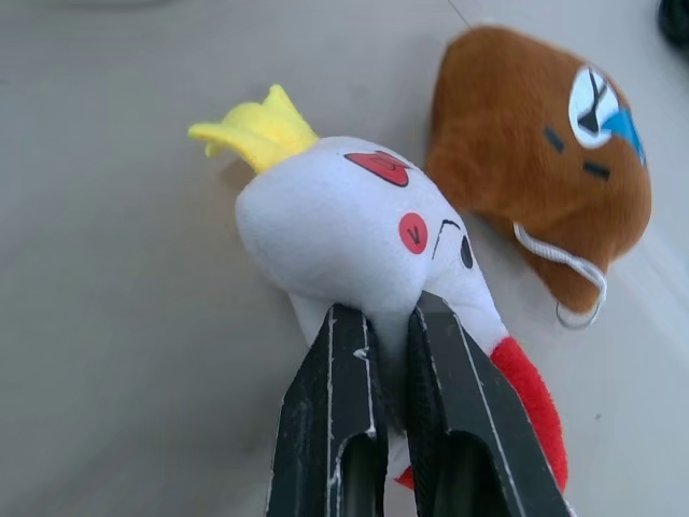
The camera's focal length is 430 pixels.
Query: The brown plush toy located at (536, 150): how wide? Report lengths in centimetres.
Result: Approximately 9 centimetres
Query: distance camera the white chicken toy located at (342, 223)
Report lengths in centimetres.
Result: Approximately 8 centimetres
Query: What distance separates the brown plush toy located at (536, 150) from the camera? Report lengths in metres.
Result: Approximately 0.14 metres
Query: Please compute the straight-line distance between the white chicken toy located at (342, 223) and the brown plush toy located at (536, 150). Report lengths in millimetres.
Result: Approximately 97 millimetres
